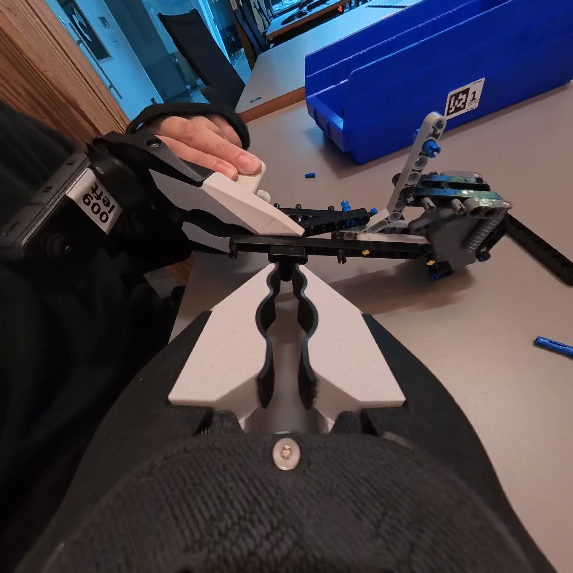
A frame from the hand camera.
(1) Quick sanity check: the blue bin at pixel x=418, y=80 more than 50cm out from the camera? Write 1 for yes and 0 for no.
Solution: 0
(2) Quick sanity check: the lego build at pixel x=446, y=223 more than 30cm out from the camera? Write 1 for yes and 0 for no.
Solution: 0
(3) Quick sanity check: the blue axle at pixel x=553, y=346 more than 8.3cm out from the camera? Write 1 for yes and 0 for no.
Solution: 1
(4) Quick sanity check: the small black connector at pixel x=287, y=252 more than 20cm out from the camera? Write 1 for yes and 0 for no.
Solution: 0
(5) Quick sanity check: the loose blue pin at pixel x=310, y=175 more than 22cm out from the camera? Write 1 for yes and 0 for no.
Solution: 1
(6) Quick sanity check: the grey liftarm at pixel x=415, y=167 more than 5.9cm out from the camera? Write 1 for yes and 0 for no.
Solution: 1
